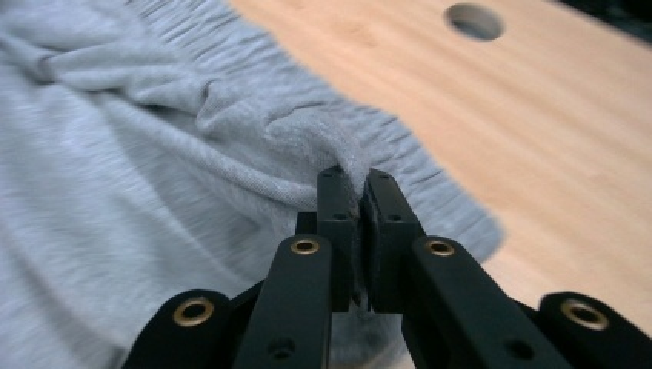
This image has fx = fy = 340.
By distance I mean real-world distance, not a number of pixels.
The distance separating point (368, 51) and point (391, 242) is roughly 20.4cm.
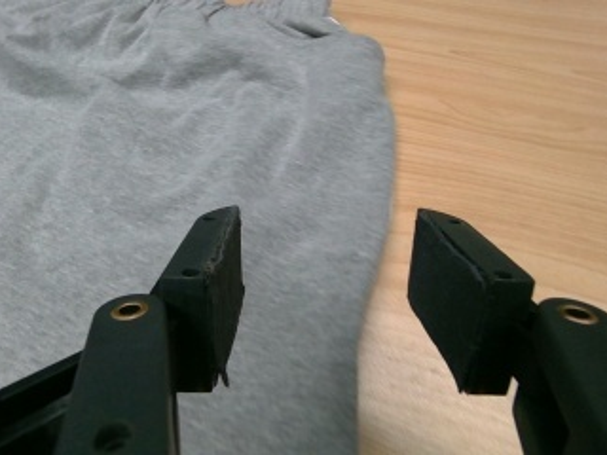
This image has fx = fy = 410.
The distance separating point (543, 114) and point (251, 277) is roughly 19.3cm.
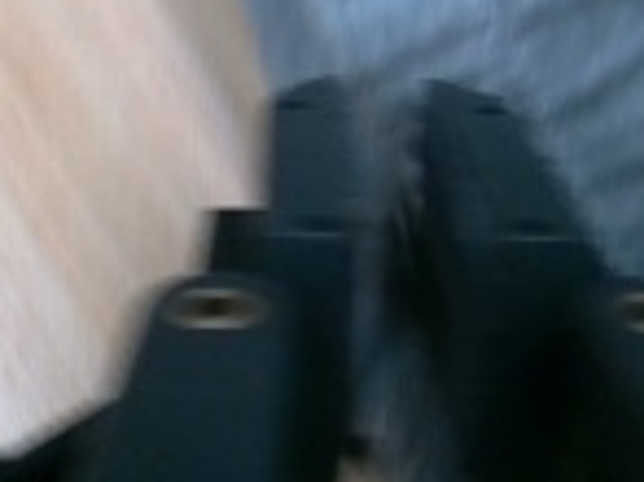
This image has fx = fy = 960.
The distance separating point (624, 177) and point (619, 102) is roughly 1.0cm.
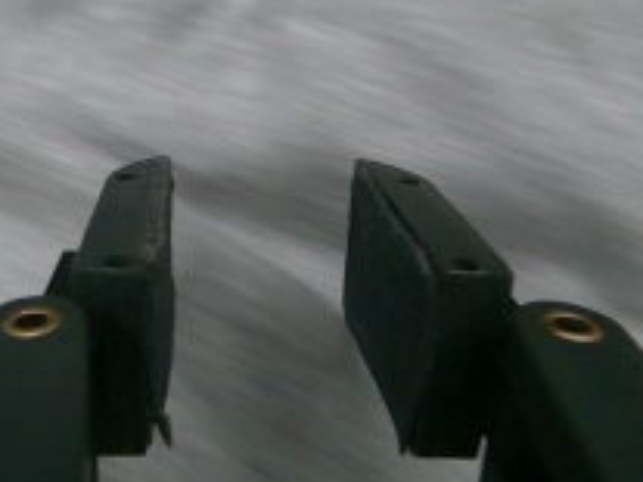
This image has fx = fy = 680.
The distance separating point (607, 309) and point (169, 421) is roughly 8.7cm.
